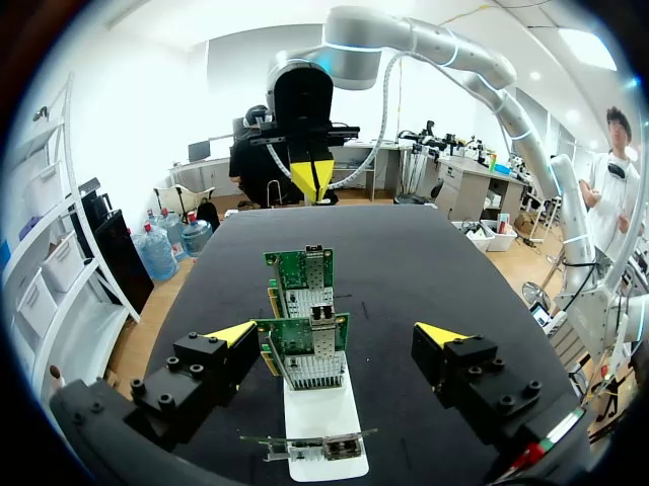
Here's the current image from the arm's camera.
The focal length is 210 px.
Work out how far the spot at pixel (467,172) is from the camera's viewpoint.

1.541 m

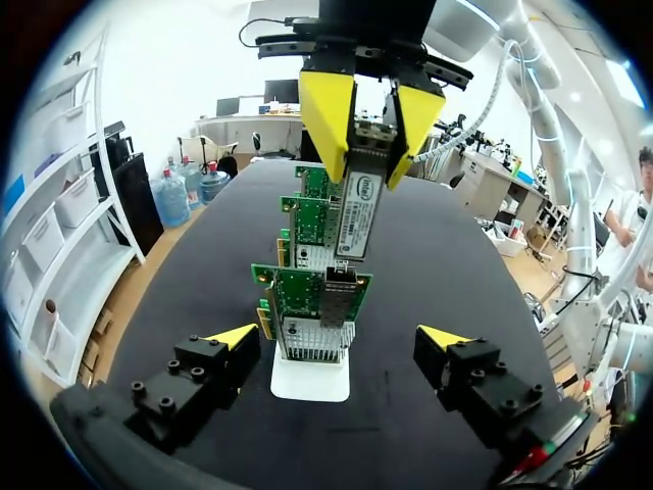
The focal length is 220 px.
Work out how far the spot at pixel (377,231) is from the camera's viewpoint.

0.409 m

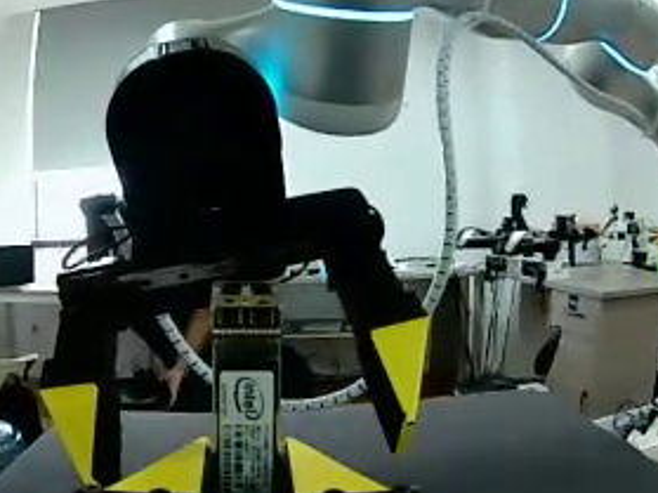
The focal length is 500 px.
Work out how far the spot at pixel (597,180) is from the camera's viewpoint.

3.121 m

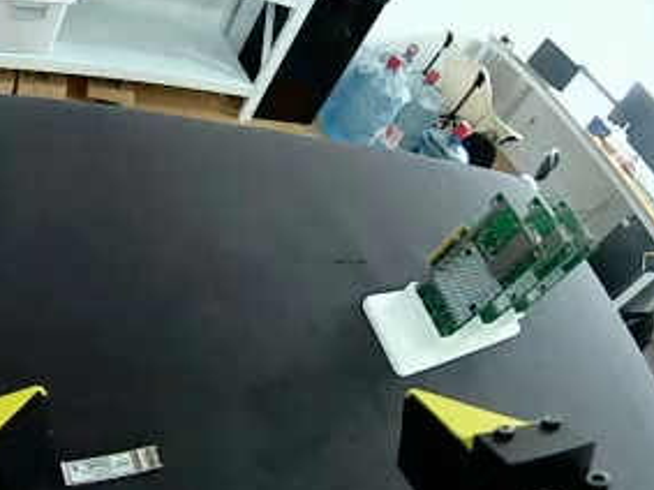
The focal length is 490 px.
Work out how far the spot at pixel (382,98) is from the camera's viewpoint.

2.054 m

